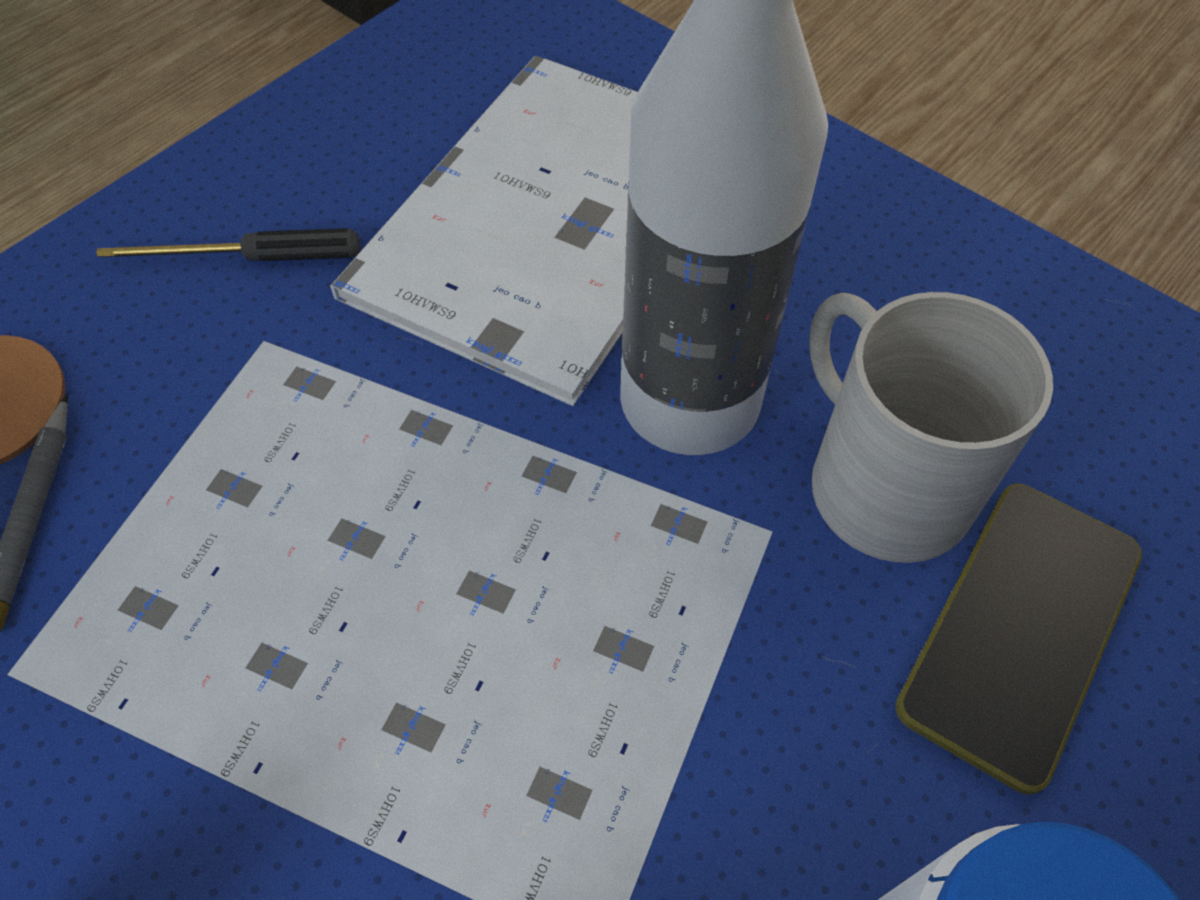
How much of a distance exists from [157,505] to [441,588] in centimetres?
15.3

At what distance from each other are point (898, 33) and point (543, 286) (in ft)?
5.327

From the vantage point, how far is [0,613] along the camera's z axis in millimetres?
479

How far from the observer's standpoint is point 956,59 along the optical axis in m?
1.891

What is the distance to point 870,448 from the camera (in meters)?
0.447

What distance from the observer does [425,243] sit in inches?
23.56

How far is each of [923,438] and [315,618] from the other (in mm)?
287

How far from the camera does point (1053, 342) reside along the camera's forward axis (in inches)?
22.74

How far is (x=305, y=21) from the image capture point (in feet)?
6.366

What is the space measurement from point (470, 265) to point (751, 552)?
0.754 feet

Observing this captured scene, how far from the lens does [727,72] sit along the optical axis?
14.04 inches

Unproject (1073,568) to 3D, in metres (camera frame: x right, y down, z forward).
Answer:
(0.226, 0.057, 0.495)

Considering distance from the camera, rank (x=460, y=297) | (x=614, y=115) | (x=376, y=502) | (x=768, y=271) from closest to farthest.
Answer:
(x=768, y=271), (x=376, y=502), (x=460, y=297), (x=614, y=115)

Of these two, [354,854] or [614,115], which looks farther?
[614,115]

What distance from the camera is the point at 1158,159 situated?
1.755 meters

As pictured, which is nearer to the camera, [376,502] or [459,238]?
[376,502]

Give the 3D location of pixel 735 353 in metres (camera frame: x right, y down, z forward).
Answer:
(0.061, -0.044, 0.467)
